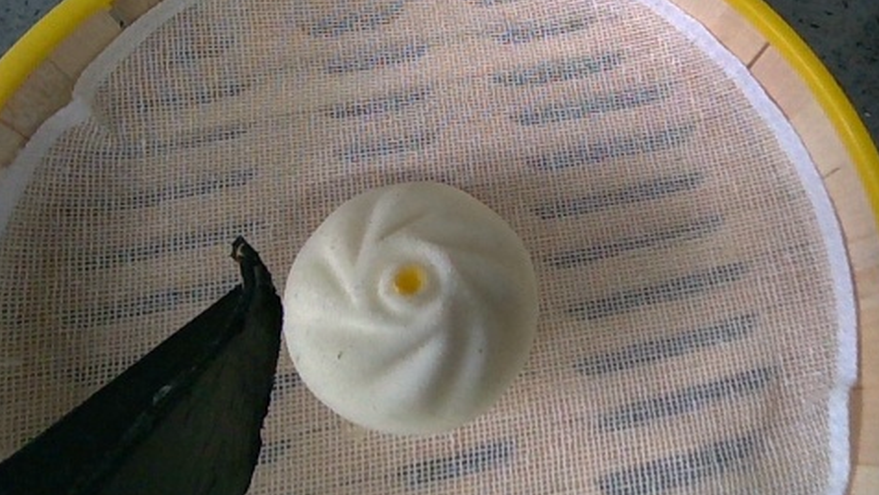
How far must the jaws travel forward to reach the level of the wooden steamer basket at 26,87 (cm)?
7.2
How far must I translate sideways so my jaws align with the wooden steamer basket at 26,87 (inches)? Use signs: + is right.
-4.7
